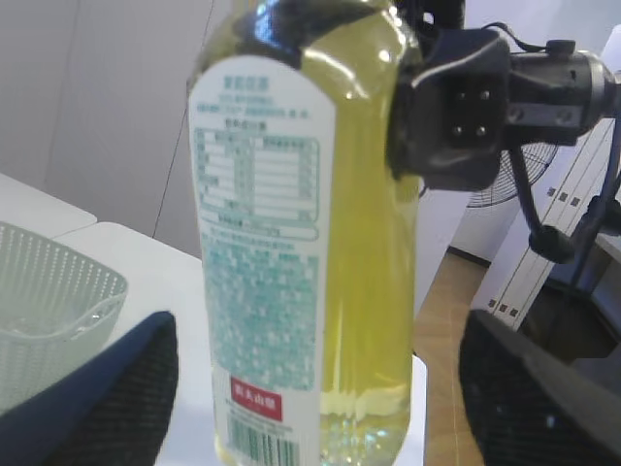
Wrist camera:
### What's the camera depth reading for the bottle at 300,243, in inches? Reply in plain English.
About 4.7 inches from the camera.

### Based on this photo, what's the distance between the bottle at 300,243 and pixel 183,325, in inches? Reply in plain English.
It's about 21.7 inches.

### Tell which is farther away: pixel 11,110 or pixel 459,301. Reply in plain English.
Probably pixel 459,301.

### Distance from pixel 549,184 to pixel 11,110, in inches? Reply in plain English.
Around 92.1 inches, point to point.

